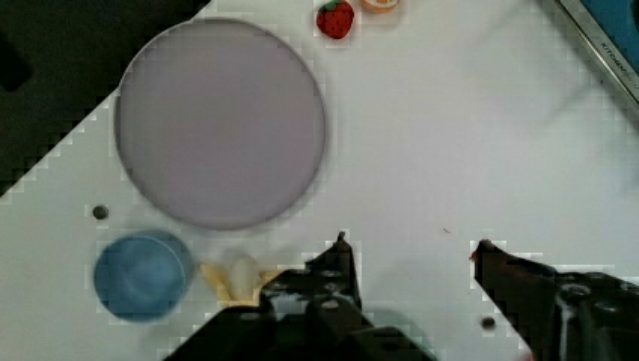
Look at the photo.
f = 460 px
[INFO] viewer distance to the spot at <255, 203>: 54.3 centimeters
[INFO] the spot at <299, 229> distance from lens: 55.9 centimeters
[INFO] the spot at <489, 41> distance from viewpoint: 57.9 centimeters
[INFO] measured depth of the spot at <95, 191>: 55.1 centimeters
